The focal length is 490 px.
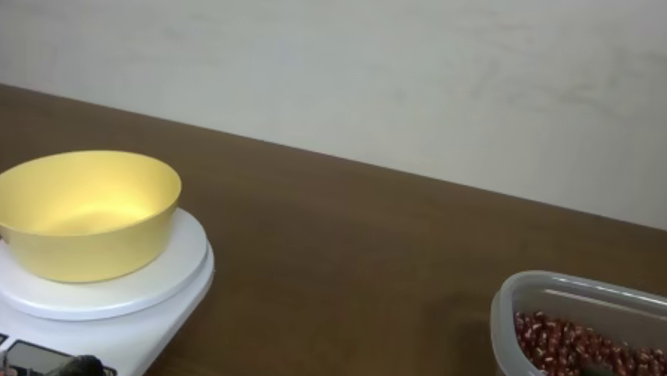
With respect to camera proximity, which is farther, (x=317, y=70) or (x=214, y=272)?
(x=317, y=70)

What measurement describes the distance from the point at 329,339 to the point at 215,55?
1.413ft

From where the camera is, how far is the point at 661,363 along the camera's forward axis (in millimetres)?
298

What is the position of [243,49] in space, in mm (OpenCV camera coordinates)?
(-113, -175, 624)

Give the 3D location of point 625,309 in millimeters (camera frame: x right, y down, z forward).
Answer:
(192, 80, 308)

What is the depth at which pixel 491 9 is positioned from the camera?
531 millimetres

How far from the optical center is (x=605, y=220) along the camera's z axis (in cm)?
57.9

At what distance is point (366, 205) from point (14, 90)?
56.3cm

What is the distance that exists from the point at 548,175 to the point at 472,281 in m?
0.228

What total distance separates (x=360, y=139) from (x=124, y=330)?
1.313 feet

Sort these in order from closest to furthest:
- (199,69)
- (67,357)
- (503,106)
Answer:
(67,357), (503,106), (199,69)

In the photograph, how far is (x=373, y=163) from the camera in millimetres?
639

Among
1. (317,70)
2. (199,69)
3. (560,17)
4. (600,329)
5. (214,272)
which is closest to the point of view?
(600,329)

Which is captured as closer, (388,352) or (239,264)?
(388,352)

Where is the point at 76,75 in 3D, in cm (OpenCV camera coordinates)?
(-36.6, -16.1, 70.4)

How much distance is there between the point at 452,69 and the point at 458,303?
28.9 cm

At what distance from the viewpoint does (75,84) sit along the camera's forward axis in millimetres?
711

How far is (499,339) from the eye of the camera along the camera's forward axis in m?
0.267

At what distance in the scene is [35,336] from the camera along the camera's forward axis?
0.287 m

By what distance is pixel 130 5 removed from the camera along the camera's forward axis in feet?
2.103

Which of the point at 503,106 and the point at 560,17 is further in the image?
the point at 503,106

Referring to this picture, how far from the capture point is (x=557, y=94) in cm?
54.7

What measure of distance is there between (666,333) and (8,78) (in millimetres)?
867
